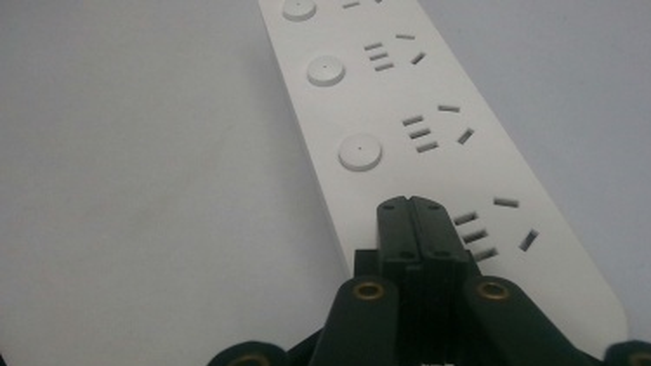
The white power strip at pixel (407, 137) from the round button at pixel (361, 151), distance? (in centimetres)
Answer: 1.7 cm
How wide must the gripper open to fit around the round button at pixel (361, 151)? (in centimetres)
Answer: 1.4 cm
